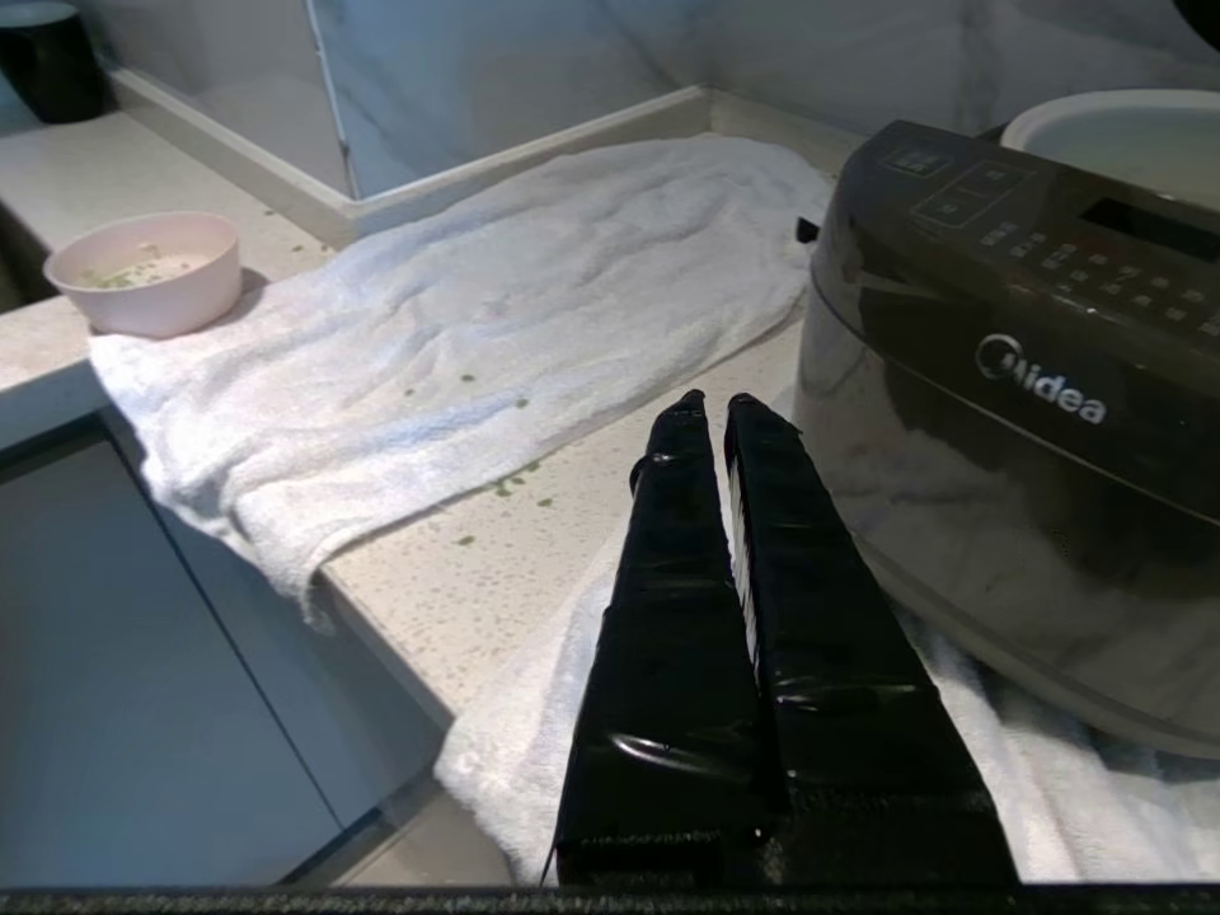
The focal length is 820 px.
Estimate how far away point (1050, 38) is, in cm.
60.4
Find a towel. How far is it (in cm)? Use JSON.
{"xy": [398, 372], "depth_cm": 51.8}
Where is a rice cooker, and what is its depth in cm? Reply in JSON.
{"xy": [1138, 389], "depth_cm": 21.4}
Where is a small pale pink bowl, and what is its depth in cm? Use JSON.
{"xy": [160, 309], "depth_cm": 52.3}
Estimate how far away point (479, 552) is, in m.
0.412
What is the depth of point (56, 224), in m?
0.681
